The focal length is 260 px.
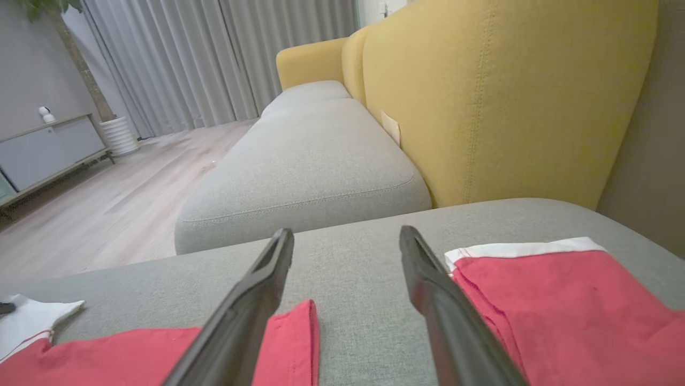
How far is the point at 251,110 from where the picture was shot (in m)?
3.434

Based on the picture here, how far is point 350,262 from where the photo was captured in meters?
0.290

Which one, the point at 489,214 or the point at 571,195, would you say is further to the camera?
the point at 571,195

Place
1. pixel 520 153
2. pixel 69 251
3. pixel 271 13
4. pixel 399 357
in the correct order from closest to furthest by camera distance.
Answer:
pixel 399 357 < pixel 520 153 < pixel 69 251 < pixel 271 13

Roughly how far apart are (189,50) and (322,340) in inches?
154.70

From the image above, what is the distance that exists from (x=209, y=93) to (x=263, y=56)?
822 millimetres

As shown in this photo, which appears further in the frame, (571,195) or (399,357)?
(571,195)

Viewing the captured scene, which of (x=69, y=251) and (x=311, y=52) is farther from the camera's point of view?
(x=311, y=52)

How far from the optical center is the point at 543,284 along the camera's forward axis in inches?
7.58

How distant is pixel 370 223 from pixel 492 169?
9.53 inches

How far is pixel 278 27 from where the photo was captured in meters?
3.018

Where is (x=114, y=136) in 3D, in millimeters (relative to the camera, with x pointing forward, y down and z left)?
(2678, -808, 2383)

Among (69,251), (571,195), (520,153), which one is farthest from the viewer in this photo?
(69,251)

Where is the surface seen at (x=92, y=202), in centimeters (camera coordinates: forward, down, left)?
(170.3, -7.6, 167.1)

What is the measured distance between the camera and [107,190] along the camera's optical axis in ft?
6.192

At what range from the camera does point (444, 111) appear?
471 mm

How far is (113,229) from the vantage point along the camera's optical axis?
1310 mm

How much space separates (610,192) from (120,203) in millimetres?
2200

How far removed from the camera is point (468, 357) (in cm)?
6.1

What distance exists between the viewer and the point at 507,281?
19.1cm

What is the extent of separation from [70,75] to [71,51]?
32.1cm

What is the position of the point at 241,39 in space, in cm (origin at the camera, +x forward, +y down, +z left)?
(304.5, -205.2, 119.4)

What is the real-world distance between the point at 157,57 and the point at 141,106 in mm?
676
